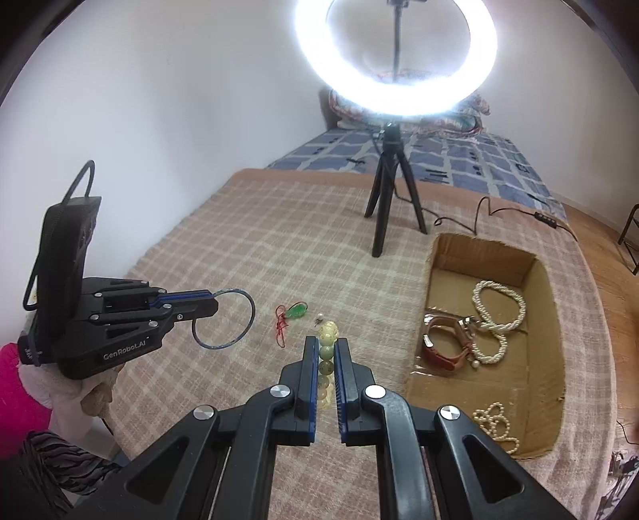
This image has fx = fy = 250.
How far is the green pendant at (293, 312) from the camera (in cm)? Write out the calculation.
True span ≈ 3.3 cm
Opposite edges: (284, 317), (307, 306)
Span in the image = √((307 − 284)² + (317 − 306)²) = 25 px
Distance = focal length × true span ÷ span in the image = 250 × 3.3 ÷ 25 = 33.0 cm
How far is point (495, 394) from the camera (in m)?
0.196
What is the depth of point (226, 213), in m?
0.545
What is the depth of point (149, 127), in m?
0.384
